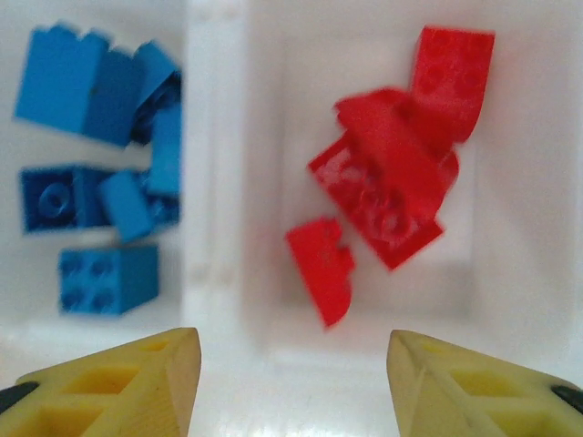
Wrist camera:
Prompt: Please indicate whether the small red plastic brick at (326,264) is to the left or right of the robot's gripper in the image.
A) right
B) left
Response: A) right

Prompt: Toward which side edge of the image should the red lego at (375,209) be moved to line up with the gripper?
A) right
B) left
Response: B) left

